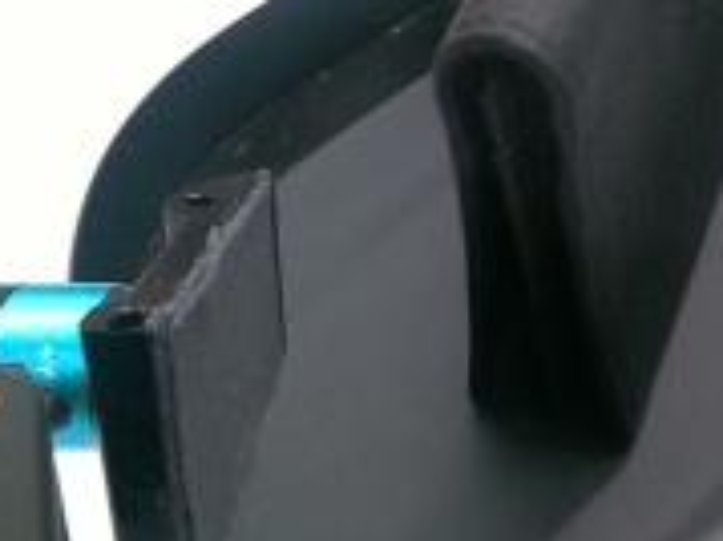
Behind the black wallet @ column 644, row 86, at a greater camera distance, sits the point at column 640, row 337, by 28 millimeters.
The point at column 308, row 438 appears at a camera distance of 175 millimeters.
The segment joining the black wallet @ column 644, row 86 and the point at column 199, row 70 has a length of 113 millimeters.
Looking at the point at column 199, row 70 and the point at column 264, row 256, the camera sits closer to the point at column 264, row 256.
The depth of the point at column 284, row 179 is 217 millimeters.
